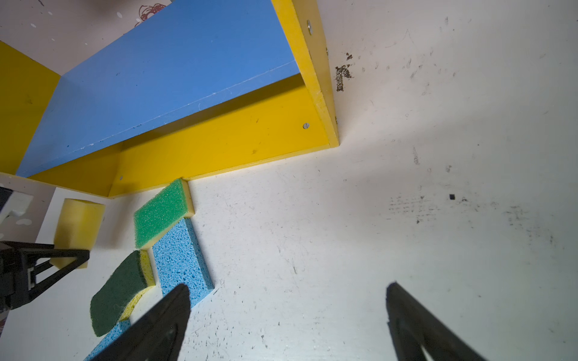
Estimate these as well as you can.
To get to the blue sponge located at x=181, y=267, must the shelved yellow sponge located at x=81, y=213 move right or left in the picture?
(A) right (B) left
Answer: A
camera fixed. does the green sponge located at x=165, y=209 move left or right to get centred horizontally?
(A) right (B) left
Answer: A
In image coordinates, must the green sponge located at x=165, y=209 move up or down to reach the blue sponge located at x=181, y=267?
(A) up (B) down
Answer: B
